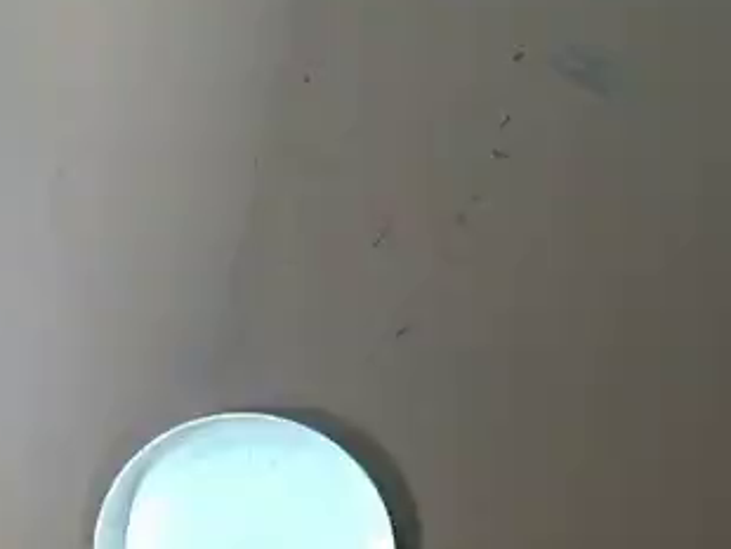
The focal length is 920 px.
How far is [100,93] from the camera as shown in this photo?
1.774 feet

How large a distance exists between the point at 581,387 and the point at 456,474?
0.092m

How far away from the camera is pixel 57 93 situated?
0.540 metres

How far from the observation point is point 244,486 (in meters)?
0.549

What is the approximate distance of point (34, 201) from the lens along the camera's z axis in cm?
54.2

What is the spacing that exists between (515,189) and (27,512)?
358 millimetres

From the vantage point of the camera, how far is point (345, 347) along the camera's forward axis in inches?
21.70

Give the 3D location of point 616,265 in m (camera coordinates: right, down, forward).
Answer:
(0.148, -0.004, 0.553)

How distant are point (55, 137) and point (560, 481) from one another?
0.367 m

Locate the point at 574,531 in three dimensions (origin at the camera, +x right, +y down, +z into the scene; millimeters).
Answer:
(130, 160, 559)

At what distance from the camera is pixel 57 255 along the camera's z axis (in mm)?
543

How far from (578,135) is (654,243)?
0.256 feet

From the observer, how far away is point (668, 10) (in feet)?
1.802

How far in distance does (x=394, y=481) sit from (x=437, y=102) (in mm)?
228

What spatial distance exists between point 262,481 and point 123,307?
135 millimetres

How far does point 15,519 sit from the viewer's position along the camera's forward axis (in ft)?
1.799

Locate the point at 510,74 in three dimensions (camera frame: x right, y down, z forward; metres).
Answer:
(0.083, -0.114, 0.548)

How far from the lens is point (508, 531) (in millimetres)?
558
